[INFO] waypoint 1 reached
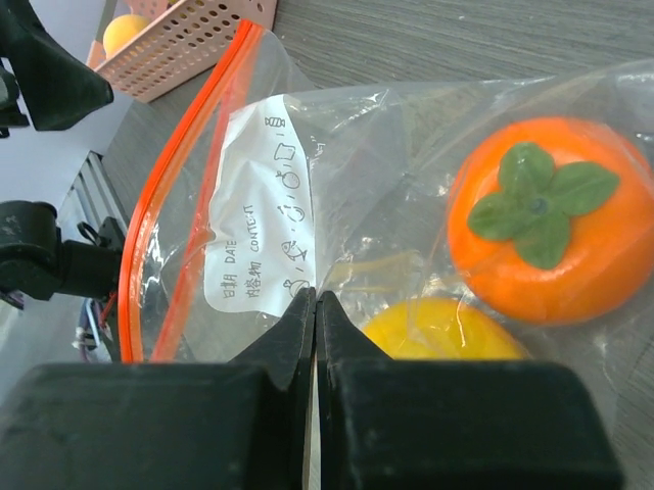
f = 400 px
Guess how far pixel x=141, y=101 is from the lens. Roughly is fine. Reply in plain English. Pixel x=141, y=101 has a depth from the camera of 22 inches.
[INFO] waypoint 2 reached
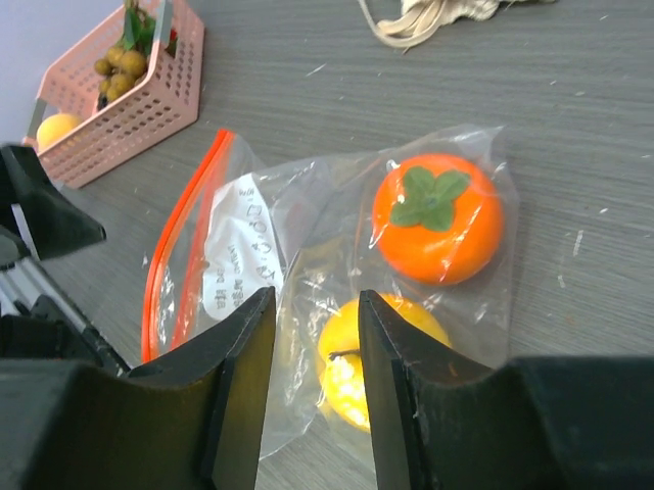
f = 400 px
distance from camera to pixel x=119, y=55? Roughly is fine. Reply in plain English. The distance from the camera to pixel x=119, y=55 comes out to 19 inches.
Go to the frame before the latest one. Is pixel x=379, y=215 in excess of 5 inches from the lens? Yes
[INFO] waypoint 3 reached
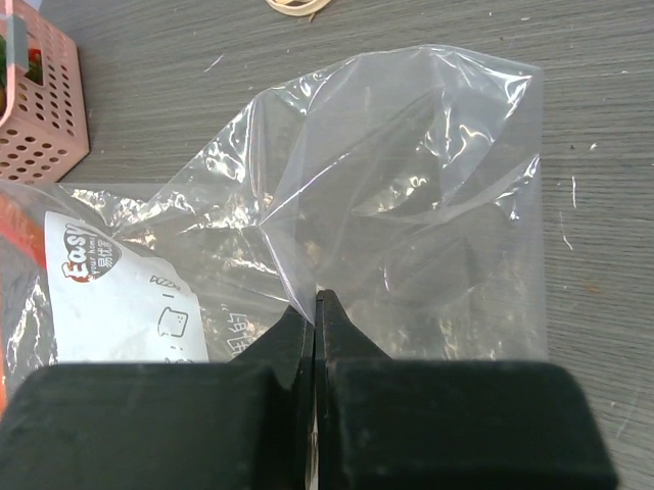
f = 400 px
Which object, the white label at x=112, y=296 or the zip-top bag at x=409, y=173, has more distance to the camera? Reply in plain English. Checking the white label at x=112, y=296 against the zip-top bag at x=409, y=173, the farther from the camera turns out to be the zip-top bag.
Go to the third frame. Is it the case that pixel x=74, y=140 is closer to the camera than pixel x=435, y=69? No
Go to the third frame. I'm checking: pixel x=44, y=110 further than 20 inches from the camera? No
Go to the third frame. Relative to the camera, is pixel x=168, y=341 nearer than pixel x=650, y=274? Yes
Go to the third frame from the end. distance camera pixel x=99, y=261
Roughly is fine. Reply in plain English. The distance from the camera to pixel x=99, y=261 is 18 inches.
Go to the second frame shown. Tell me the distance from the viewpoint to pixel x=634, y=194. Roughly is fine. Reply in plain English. Looking through the camera, pixel x=634, y=194 is about 9 inches away.
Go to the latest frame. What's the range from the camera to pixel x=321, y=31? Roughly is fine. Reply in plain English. Looking through the camera, pixel x=321, y=31 is about 12 inches away.
